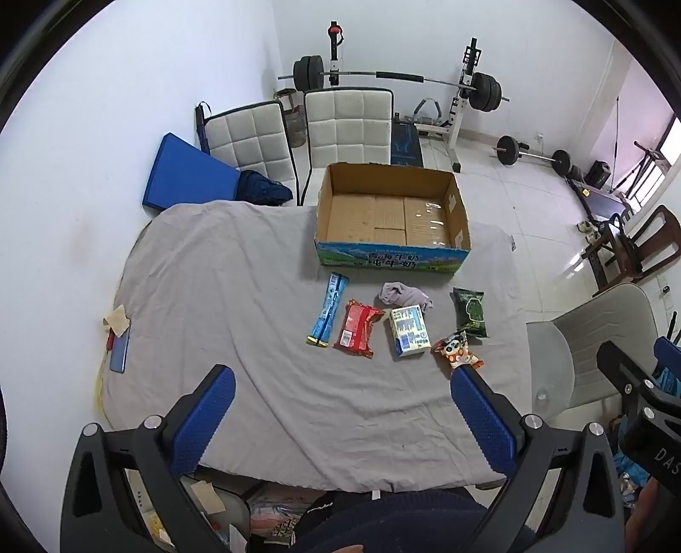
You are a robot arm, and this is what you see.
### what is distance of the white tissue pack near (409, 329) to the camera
Its depth is about 43.8 centimetres.

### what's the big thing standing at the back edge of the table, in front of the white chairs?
it's an open, empty cardboard box with a blue and green printed front.

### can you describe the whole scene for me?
it's a white-walled room with a cloth-covered table in the foreground, holding a few packaged items and a box. there are chairs around the table and weightlifting gear further back. two dark gripper jaws with blue pads reach in from the bottom of the view.

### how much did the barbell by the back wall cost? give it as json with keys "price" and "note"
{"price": null, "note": "can't tell the price from a photo"}

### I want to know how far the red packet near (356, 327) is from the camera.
About 46.4 centimetres.

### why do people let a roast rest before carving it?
resting helps the meat hold on to its juices so less runs out when you cut it.

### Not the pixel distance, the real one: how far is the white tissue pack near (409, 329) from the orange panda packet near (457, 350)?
About 9.7 centimetres apart.

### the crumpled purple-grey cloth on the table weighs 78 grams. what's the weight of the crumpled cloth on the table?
it weighs 78 grams.

